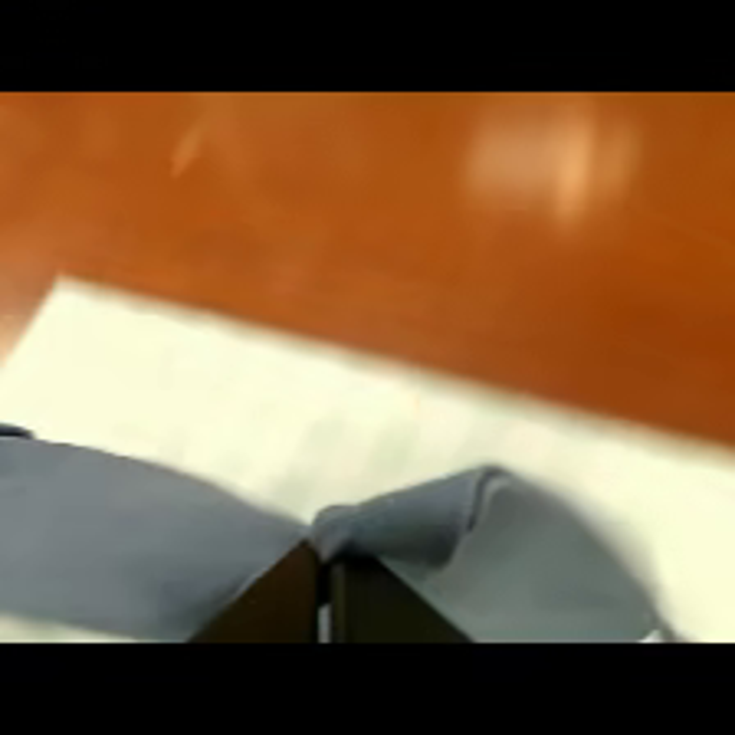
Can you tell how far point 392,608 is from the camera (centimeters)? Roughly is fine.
14 centimeters

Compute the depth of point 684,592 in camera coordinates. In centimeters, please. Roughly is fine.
60 centimeters

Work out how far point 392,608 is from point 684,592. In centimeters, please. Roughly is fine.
55 centimeters

